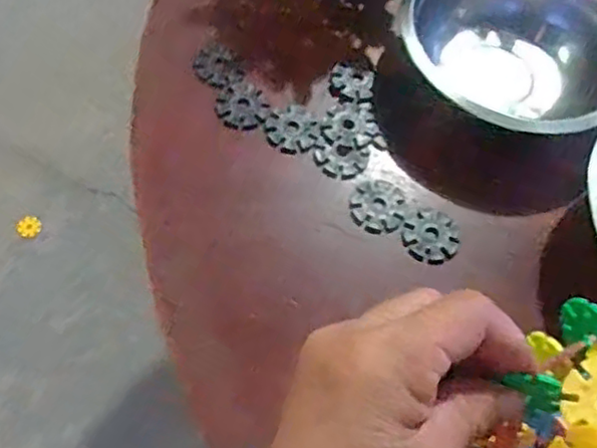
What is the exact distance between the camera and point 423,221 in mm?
369

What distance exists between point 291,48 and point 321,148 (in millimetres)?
75

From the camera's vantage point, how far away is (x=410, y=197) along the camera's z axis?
375mm

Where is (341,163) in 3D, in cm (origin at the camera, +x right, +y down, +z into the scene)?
(2.5, -3.5, 37.9)

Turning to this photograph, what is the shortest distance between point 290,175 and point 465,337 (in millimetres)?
182

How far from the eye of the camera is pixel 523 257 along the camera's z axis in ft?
1.203

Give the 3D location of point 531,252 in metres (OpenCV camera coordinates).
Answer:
(0.130, 0.016, 0.370)

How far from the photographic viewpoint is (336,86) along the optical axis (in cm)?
40.4

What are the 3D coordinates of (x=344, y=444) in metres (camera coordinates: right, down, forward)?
(0.014, 0.066, 0.197)

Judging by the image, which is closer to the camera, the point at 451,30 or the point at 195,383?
the point at 195,383

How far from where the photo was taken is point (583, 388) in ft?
0.759

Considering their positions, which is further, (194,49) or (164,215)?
(194,49)

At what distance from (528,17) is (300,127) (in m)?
0.161

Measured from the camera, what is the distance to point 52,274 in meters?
0.889

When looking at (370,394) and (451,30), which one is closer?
(370,394)

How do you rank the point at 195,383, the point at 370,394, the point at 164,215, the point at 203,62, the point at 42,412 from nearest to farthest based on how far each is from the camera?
the point at 370,394, the point at 195,383, the point at 164,215, the point at 203,62, the point at 42,412

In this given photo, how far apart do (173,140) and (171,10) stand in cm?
9.5

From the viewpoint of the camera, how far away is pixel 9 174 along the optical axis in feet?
3.107

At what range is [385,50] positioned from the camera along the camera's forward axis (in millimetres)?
424

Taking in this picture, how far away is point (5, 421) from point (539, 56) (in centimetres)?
72.5

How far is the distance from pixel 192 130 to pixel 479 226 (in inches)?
6.74

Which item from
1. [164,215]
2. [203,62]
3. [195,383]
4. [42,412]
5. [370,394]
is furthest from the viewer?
[42,412]

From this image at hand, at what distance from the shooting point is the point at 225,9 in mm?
417
